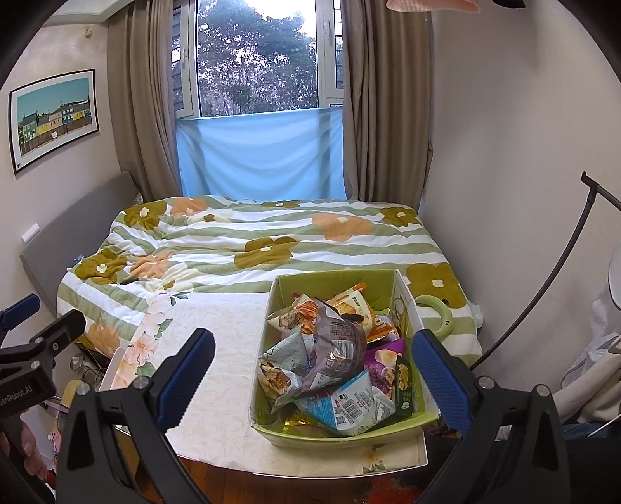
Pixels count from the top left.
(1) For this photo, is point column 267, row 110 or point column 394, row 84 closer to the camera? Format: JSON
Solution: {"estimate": "point column 394, row 84"}
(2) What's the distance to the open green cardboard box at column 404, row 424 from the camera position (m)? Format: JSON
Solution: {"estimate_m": 0.242}
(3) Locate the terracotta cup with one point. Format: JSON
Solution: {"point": null}
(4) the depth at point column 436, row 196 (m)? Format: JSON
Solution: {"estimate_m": 1.235}
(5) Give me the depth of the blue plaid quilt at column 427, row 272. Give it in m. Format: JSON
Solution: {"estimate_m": null}
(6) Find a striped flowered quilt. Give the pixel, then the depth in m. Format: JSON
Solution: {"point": [271, 236], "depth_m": 1.125}
